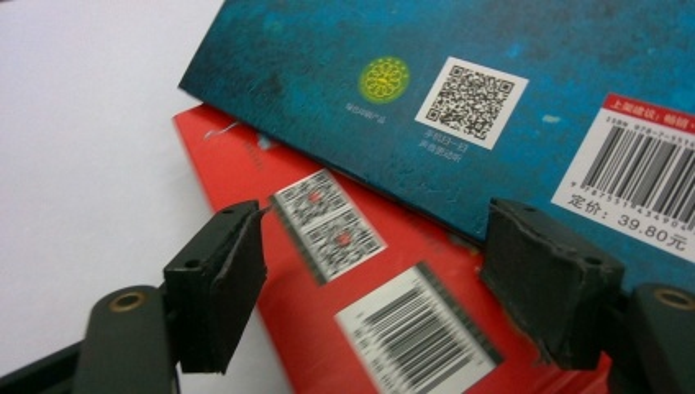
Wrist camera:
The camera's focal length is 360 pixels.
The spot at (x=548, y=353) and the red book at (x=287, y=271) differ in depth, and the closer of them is the spot at (x=548, y=353).
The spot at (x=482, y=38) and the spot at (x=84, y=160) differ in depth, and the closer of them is the spot at (x=482, y=38).
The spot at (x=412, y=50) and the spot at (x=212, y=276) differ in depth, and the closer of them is the spot at (x=212, y=276).
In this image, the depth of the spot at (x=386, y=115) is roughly 5.2 inches.
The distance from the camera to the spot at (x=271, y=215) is 4.8 inches.
